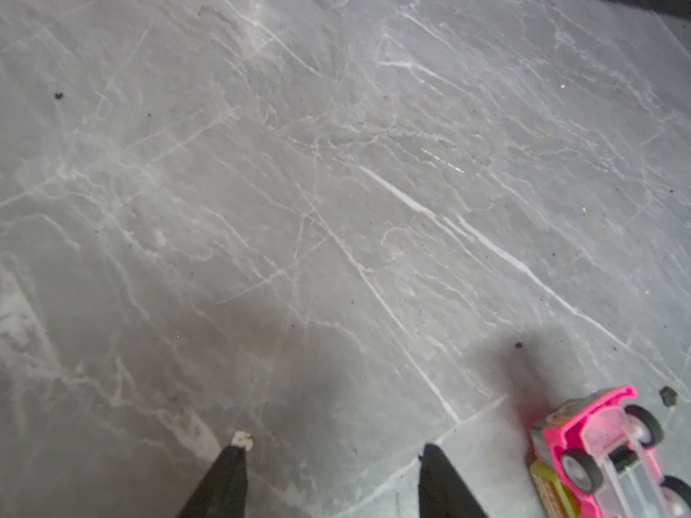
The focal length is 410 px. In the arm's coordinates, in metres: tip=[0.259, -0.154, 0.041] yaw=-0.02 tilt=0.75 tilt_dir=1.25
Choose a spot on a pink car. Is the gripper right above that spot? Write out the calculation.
Pink car: at (596, 438)
Where the gripper would land: (301, 441)
Gap right in the image ≈ 0.079 m
Gap up in the image ≈ 0.002 m
Image right, in the arm's axes = (cos(yaw), sin(yaw)) = (cos(-0.02), sin(-0.02)) = (1.000, -0.020)
Image up, in the arm's axes = (-sin(yaw), cos(yaw)) = (0.020, 1.000)
Move = gap right × image right + gap up × image up = 0.079 × (1.000, -0.020) + 0.002 × (0.020, 1.000) = (0.079, 0.000) m
New position = tip + move = (0.259, -0.154) + (0.079, 0.000) = (0.338, -0.154) m
Distance to move = √(0.079² + 0.000²) = 0.079 m
Lined up (within 0.02 m)? 0.079 ≥ 0.02, so no
